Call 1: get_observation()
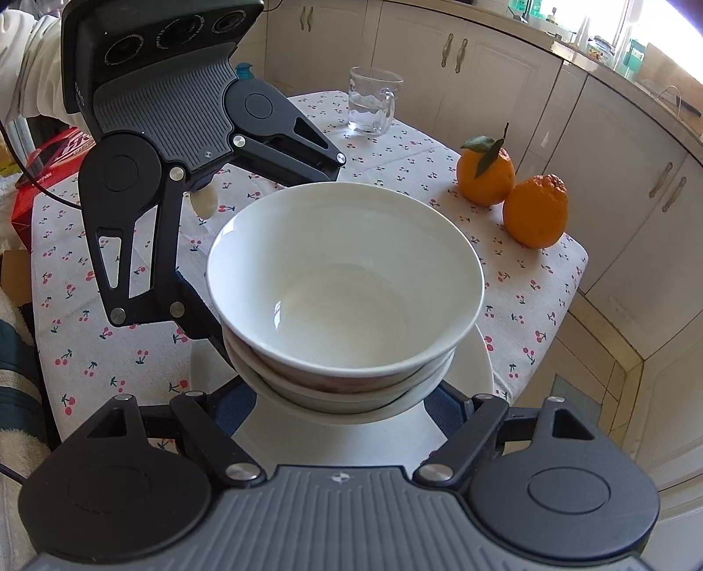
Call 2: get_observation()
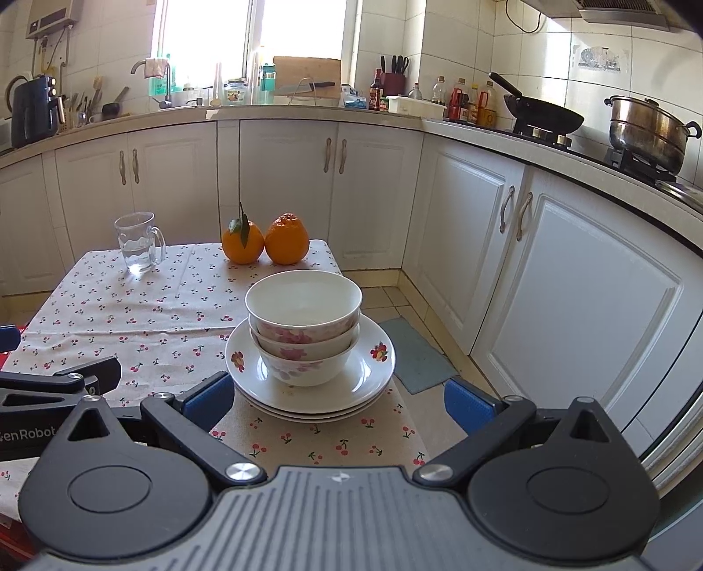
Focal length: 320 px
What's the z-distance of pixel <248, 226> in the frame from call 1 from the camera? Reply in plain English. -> From where the picture was taken, pixel <248, 226> in the frame from call 1 is about 13.1 cm away.
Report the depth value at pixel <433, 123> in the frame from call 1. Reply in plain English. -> The z-distance from the camera to pixel <433, 123> in the frame from call 1 is 110.8 cm.
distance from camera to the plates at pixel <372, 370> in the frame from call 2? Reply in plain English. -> The image puts the plates at pixel <372, 370> in the frame from call 2 at a depth of 35.7 cm.
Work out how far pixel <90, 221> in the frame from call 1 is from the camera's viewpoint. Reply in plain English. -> Pixel <90, 221> in the frame from call 1 appears at a camera distance of 10.8 cm.
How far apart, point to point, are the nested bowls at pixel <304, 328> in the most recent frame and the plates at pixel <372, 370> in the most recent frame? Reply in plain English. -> The segment joining the nested bowls at pixel <304, 328> in the most recent frame and the plates at pixel <372, 370> in the most recent frame has a length of 12.3 cm.
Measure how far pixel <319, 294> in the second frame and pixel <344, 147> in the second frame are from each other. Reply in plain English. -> The Euclidean distance from pixel <319, 294> in the second frame to pixel <344, 147> in the second frame measures 106.2 cm.
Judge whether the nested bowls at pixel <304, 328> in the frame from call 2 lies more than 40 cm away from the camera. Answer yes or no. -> no
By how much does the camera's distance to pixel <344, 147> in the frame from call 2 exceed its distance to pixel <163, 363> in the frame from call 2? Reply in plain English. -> The depth offset of pixel <344, 147> in the frame from call 2 relative to pixel <163, 363> in the frame from call 2 is 85.4 cm.
